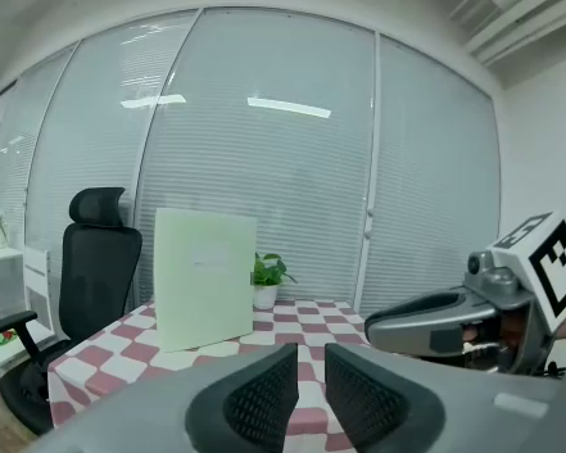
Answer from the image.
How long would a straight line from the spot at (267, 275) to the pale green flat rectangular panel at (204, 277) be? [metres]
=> 0.316 m
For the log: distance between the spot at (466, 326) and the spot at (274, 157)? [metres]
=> 0.879 m
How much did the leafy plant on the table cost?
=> The photo doesn't show what the plant cost, so I can't tell.
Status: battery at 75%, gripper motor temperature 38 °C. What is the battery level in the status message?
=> The battery level is 75%.
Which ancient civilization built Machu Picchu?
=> Machu Picchu was built by the Inca.
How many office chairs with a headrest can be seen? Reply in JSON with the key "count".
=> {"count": 1}
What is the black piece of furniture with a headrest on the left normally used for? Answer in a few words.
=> Sitting on
